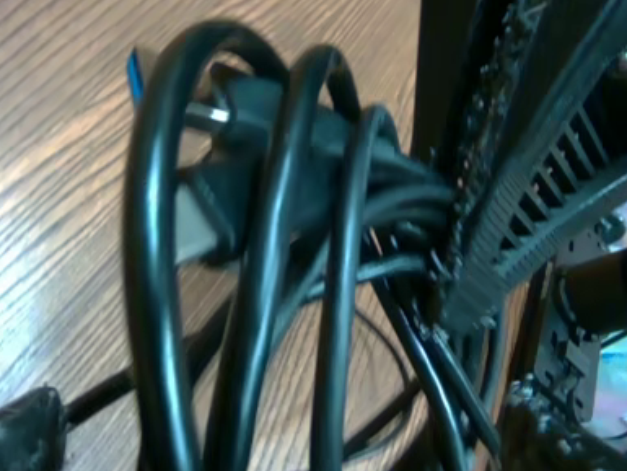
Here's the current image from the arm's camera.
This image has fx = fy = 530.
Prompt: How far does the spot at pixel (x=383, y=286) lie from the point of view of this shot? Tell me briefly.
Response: The depth is 12.0 centimetres.

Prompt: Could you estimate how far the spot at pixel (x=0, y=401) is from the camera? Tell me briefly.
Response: Approximately 23.9 centimetres.

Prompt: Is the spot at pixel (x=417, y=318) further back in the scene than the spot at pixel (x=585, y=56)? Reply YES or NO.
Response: YES

